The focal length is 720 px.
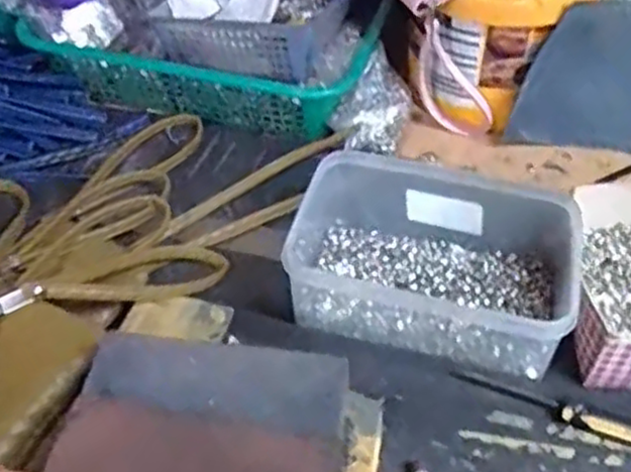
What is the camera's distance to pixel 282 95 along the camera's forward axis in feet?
2.143

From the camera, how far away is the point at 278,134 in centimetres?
69.9

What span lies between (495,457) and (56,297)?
298mm

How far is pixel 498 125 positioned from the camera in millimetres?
689

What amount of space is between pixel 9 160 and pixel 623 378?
53.7cm

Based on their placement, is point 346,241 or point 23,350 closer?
point 23,350

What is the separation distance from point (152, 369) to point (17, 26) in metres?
0.461

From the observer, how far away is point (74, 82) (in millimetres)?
711

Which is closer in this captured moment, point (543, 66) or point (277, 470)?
point (277, 470)

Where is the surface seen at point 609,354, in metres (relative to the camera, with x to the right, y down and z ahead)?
(0.188, 0.076, 0.470)

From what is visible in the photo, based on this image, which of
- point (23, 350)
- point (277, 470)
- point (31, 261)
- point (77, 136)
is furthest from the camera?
point (77, 136)

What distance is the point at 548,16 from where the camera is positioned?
60.0cm

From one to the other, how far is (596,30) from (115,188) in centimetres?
44.1

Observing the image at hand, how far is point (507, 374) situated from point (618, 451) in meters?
0.080

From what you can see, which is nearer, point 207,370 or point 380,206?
point 207,370

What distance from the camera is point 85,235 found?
559mm

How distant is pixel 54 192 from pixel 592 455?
0.473m

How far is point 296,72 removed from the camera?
62.6 cm

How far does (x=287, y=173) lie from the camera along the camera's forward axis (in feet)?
2.082

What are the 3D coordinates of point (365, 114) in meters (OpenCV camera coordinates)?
(0.046, -0.111, 0.653)

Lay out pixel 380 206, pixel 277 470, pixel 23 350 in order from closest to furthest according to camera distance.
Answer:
1. pixel 277 470
2. pixel 23 350
3. pixel 380 206

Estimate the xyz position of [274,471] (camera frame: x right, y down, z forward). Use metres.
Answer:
(-0.020, 0.111, 0.348)

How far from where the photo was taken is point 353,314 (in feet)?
1.732
